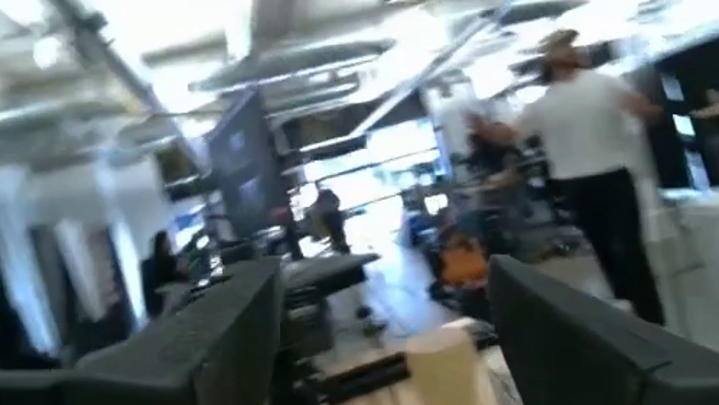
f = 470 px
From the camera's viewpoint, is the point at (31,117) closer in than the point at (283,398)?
no
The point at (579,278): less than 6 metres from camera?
yes
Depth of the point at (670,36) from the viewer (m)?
4.59 metres
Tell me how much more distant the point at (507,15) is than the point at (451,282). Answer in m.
0.78 metres
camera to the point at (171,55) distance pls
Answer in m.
4.35 metres
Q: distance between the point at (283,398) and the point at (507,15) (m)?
5.17 metres
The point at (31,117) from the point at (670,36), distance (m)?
6.07 metres
